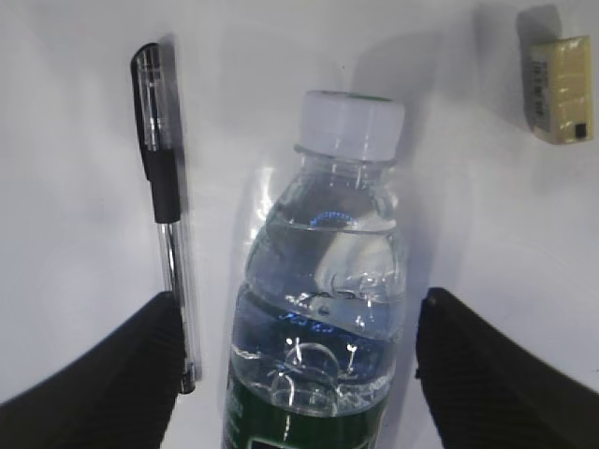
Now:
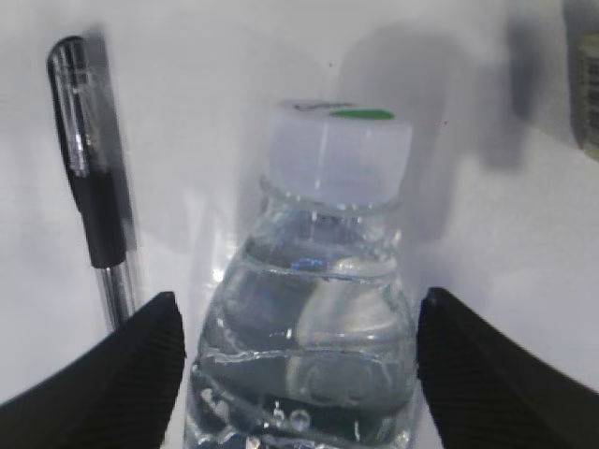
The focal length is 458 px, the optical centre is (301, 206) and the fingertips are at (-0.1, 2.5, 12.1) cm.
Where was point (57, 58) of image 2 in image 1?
[140, 59]
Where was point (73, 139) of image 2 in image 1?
[148, 121]
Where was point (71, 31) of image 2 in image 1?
[151, 39]
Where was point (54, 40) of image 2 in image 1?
[139, 47]
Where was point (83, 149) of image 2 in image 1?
[155, 129]
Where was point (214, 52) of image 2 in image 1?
[258, 55]
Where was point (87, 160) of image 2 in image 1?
[157, 138]
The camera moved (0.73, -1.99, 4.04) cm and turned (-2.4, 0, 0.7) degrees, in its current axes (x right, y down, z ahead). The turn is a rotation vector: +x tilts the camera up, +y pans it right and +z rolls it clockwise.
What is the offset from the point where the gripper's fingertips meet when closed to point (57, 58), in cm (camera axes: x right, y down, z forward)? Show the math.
In image 1: (140, 59)
Lens distortion: small
With the camera's turn undone = (140, 59) rotated by (2.4, 0, -0.7) degrees = (136, 40)
Shift in x = 136 − 57 = 79 px
Pixels from centre = 136 − 301 = -165 px
Depth = (focal length × move right − pixels from centre × move ahead) ÷ shift = (458 × 0.73 − (-165) × 4.04) ÷ 79 = (334.34 − (-666.6)) ÷ 79 = 1000.94 ÷ 79 = 12.7 cm
Right of the camera = (x − centre x) × depth ÷ focal length = (57 − 301) × 12.7 ÷ 458 = -6.8 cm
Down from the camera = (y − centre y) × depth ÷ focal length = (58 − 206) × 12.7 ÷ 458 = -4.1 cm
Offset = (right, down, depth) − fingertips = (-6.8, -4.1, 12.7) − (-0.1, 2.5, 12.1) = (-6.7, -6.6, 0.6) cm
Would closing now pinch that exact spot? no
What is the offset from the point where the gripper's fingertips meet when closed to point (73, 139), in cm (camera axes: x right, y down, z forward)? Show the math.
In image 1: (148, 121)
Lens distortion: small
With the camera's turn undone = (148, 121) rotated by (2.4, 0, -0.7) degrees = (146, 103)
Shift in x = 146 − 73 = 73 px
Pixels from centre = 146 − 301 = -155 px
Depth = (focal length × move right − pixels from centre × move ahead) ÷ shift = (458 × 0.73 − (-155) × 4.04) ÷ 73 = (334.34 − (-626.2)) ÷ 73 = 960.54 ÷ 73 = 13.2 cm
Right of the camera = (x − centre x) × depth ÷ focal length = (73 − 301) × 13.2 ÷ 458 = -6.6 cm
Down from the camera = (y − centre y) × depth ÷ focal length = (139 − 206) × 13.2 ÷ 458 = -1.9 cm
Offset = (right, down, depth) − fingertips = (-6.6, -1.9, 13.2) − (-0.1, 2.5, 12.1) = (-6.5, -4.4, 1.1) cm
Would closing now pinch that exact spot? no
